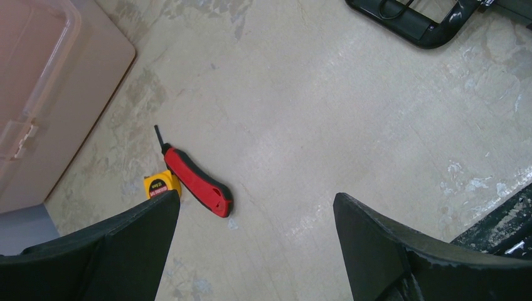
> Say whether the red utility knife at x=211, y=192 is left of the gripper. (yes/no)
Yes.
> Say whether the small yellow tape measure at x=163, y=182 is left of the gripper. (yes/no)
Yes.
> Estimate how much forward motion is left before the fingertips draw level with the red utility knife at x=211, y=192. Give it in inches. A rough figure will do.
Roughly 5 inches.
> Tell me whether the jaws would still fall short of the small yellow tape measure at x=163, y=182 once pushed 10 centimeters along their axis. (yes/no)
Yes.
